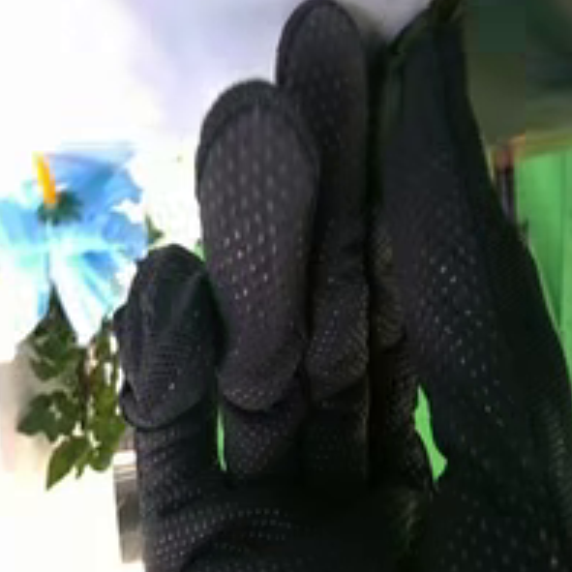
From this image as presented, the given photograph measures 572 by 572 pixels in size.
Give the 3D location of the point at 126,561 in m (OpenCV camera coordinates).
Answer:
(-1.733, 1.687, 3.606)

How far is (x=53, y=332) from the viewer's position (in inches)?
101.01

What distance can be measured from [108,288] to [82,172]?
25 millimetres

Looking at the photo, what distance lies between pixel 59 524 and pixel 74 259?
11.305 ft

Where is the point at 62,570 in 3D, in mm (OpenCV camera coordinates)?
(-1876, 1345, 2801)

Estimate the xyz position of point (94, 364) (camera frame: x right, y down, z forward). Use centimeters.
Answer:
(-162.2, 37.4, 281.8)

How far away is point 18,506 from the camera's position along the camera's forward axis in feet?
8.167

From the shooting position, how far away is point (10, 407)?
246.7 centimetres

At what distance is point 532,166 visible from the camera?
110.2 centimetres

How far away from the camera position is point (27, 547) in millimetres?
2536

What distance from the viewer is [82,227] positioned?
0.336ft

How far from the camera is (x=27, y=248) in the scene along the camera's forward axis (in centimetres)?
9.8

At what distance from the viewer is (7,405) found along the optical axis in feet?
8.028

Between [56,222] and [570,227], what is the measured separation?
4.668 feet

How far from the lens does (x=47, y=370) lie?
8.385 ft
